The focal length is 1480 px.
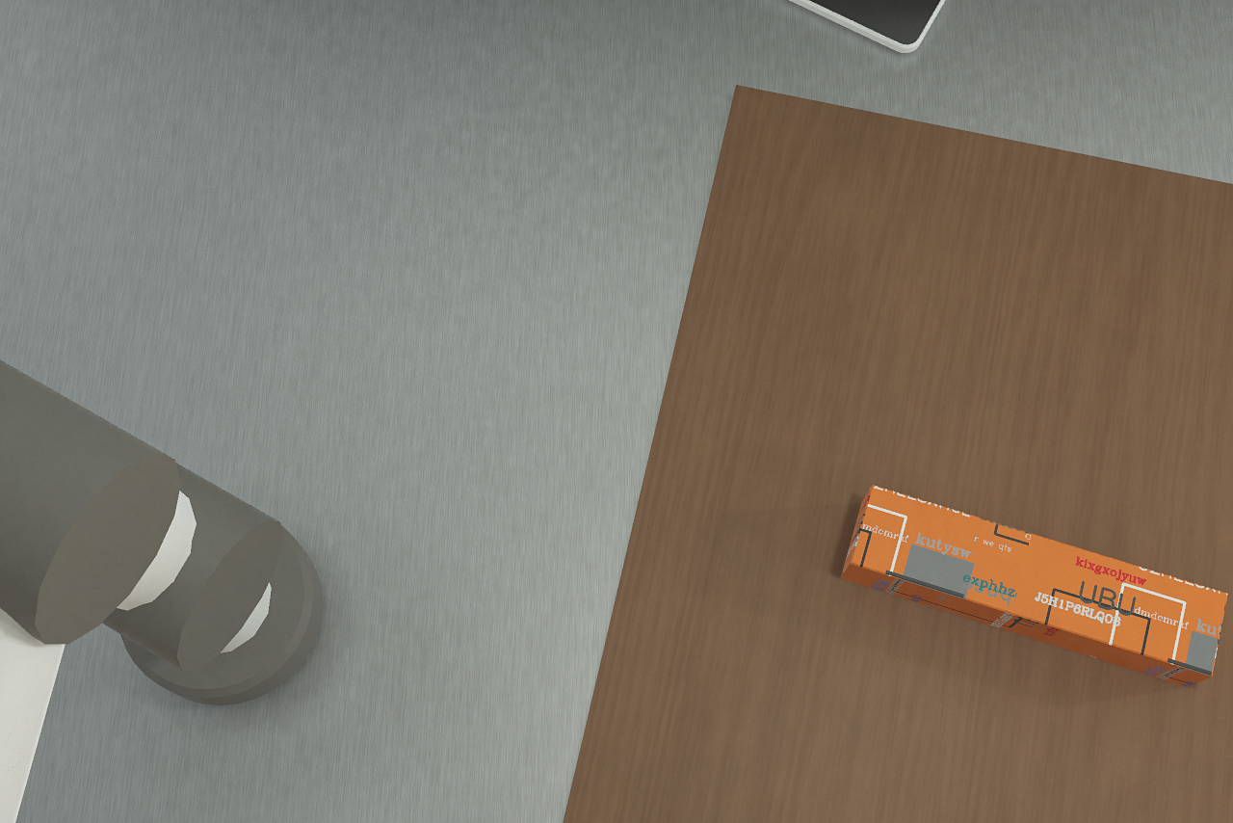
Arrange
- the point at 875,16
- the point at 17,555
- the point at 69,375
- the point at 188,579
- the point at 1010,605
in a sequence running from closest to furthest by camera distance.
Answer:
the point at 17,555 → the point at 188,579 → the point at 1010,605 → the point at 69,375 → the point at 875,16

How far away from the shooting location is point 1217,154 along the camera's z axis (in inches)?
36.37

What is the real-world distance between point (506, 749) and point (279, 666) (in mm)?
130

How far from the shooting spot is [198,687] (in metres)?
0.780

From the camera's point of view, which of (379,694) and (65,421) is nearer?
(65,421)

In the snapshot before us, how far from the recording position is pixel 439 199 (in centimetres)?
91.4

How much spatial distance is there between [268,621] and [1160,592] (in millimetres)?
479

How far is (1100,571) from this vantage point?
0.796 m

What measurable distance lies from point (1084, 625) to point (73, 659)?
21.73 inches

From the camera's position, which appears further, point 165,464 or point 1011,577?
point 1011,577

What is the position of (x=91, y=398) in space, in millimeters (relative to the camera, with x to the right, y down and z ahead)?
(-310, -8, 871)

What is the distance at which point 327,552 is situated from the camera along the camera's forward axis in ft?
2.755

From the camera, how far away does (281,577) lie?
0.799 m

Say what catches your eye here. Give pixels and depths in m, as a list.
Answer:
- box [1036,587]: 0.793 m

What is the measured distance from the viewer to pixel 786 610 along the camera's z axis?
2.713ft

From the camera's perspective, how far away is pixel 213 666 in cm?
78.4

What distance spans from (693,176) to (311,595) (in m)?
0.346

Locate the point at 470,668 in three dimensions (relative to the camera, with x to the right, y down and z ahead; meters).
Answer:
(-0.081, 0.142, 0.818)
